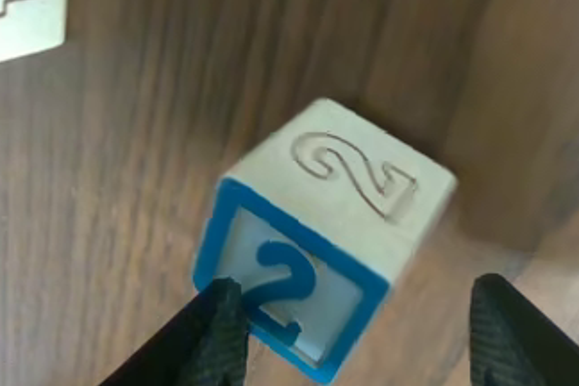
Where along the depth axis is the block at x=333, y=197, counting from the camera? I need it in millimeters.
91 mm
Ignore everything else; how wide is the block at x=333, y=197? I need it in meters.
0.030 m
